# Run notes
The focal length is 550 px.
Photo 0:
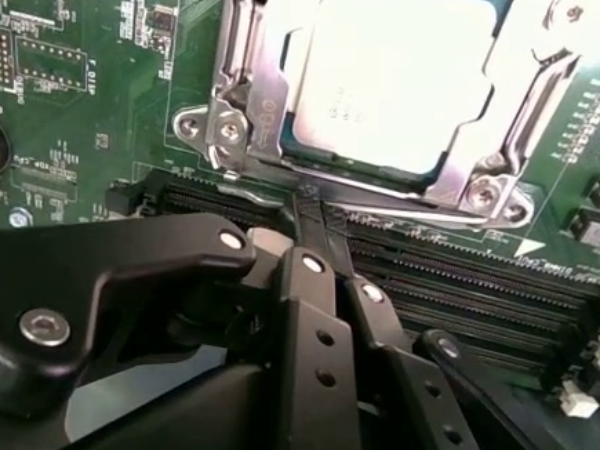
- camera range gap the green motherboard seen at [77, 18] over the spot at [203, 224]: 3.2 centimeters
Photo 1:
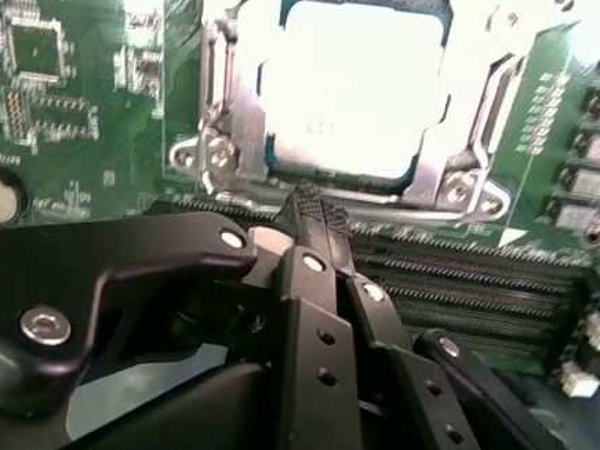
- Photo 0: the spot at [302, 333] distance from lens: 8.8 centimeters
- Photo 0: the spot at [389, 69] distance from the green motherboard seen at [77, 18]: 8.1 centimeters
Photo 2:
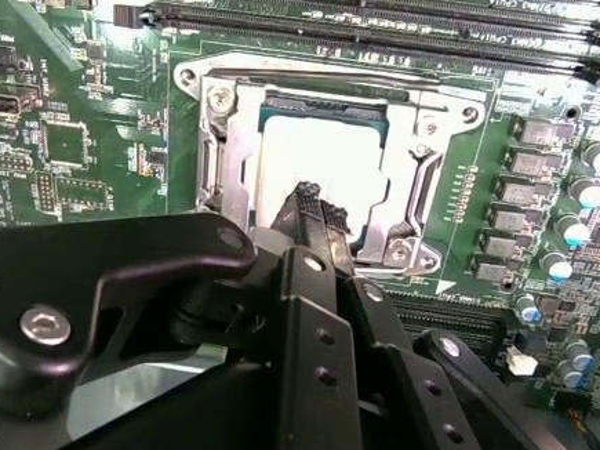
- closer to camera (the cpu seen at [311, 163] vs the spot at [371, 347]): the spot at [371, 347]
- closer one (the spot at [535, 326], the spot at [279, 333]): the spot at [279, 333]
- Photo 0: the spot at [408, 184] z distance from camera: 15.2 centimeters
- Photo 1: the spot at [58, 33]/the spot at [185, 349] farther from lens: the spot at [58, 33]
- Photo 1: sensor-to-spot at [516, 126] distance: 15.5 centimeters
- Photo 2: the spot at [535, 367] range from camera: 22.7 centimeters
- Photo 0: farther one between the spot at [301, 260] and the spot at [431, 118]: the spot at [431, 118]
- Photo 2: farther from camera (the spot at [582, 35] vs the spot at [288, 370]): the spot at [582, 35]
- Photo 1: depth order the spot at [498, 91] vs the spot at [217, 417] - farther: the spot at [498, 91]
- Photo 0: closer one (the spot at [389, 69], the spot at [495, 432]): the spot at [495, 432]
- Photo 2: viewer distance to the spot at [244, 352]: 10.6 centimeters
